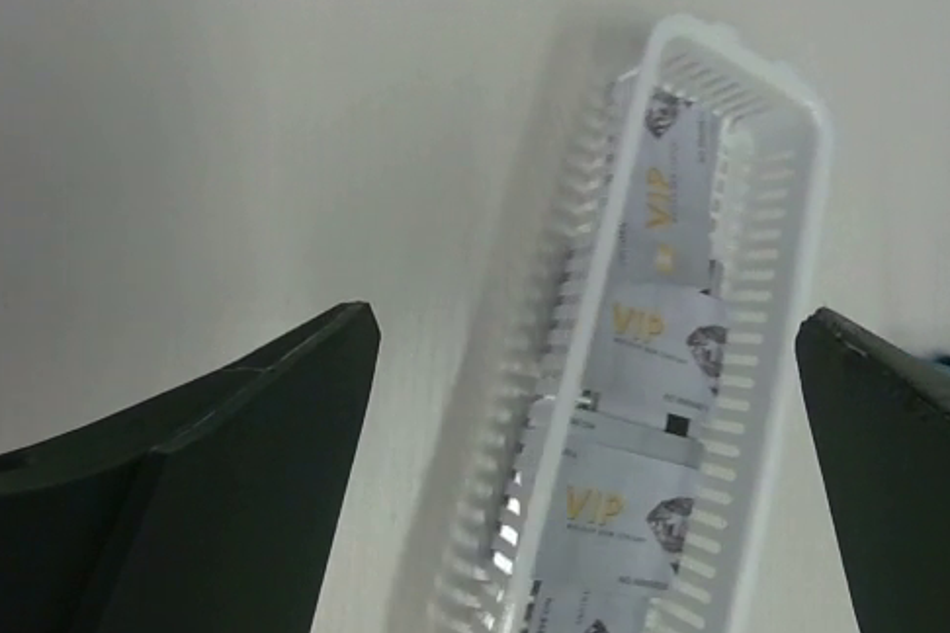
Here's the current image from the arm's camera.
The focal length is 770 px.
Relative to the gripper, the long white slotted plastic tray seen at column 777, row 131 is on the right.
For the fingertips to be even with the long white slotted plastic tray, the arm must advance 0.183 m.
